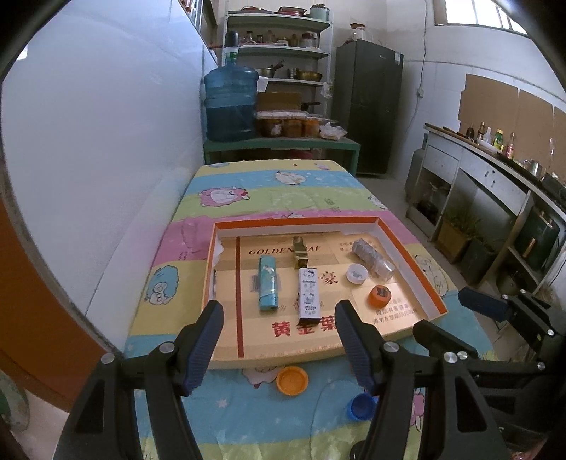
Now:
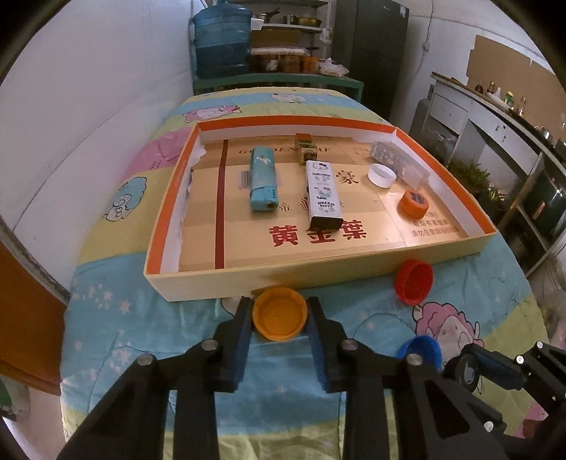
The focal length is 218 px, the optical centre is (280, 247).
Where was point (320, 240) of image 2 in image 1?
[305, 332]
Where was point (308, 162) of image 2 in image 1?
[300, 269]
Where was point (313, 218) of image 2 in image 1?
[300, 319]
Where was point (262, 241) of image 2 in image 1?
[267, 333]
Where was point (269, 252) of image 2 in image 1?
[271, 341]
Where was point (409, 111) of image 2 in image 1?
[405, 163]
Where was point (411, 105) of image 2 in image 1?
[407, 156]
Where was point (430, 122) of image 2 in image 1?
[424, 173]
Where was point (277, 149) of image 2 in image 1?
[278, 250]
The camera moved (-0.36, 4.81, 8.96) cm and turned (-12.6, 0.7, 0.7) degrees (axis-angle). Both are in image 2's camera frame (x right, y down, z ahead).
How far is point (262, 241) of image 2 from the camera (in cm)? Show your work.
Same point in image 1: (267, 333)
Lens distortion: too large to triangulate
Depth: about 15.4 cm
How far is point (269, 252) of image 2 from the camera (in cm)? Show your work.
Same point in image 1: (271, 341)
Lens distortion: too large to triangulate
Depth: about 14.9 cm
